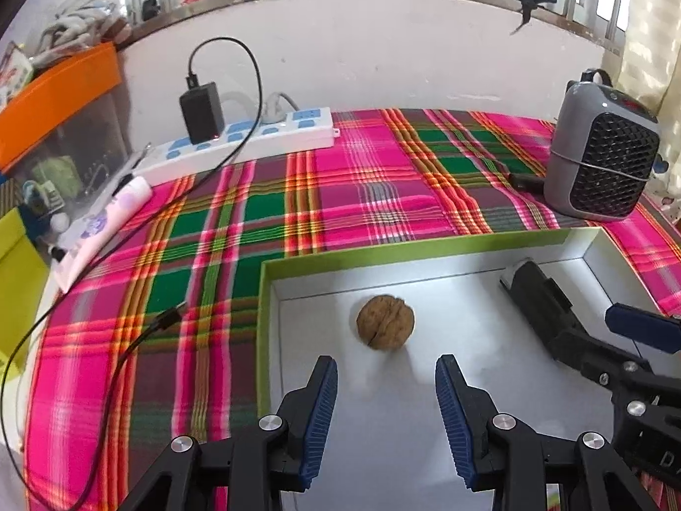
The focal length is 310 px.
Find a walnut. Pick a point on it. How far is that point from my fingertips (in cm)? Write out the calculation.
Where the fingertips would meet: pixel (384, 365), depth ≈ 13.1 cm
Walnut: pixel (385, 322), depth ≈ 14.9 cm
Ahead = object depth - fingertip depth = 14.9 - 13.1 = 1.8 cm
Right of the fingertips ≈ 0.0 cm
Down from the fingertips ≈ -1.7 cm
Straight-line distance = sqrt(ahead^2 + right^2 + down^2) = sqrt(1.8^2 + 0.0^2 + (-1.7)^2) = 2.5 cm
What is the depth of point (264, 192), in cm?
25.0
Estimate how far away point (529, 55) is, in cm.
38.4
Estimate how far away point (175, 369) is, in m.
0.146
